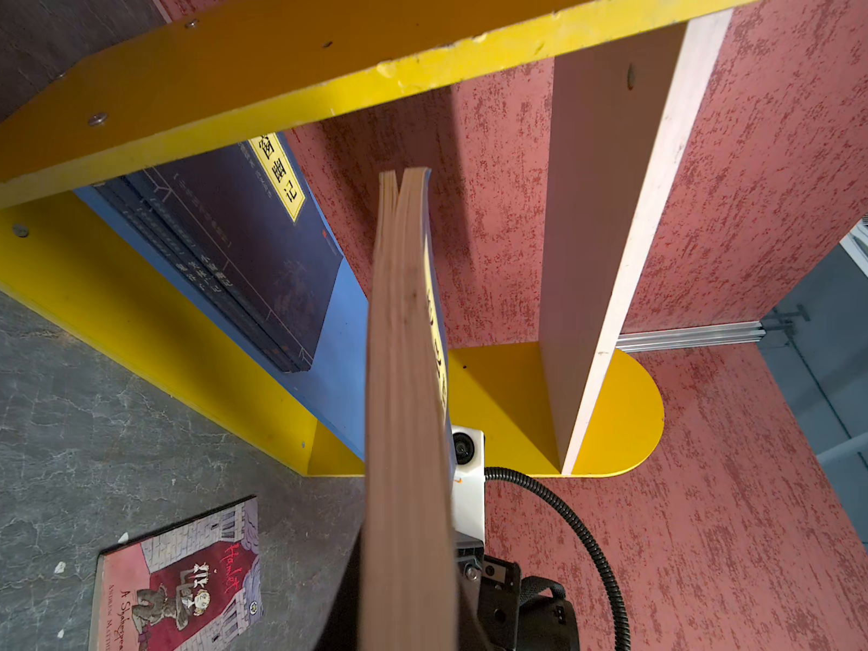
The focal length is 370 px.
Is the book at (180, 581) down or up from the yellow label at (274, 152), going by the image?
=> down
So in this frame, is the gripper off to the left or the right of the yellow label?
=> right
do the fingertips undershoot the yellow label when the gripper goes 6.5 inches forward?
=> yes
Would the gripper need to travel left to come in line with the book, which stays still?
=> yes
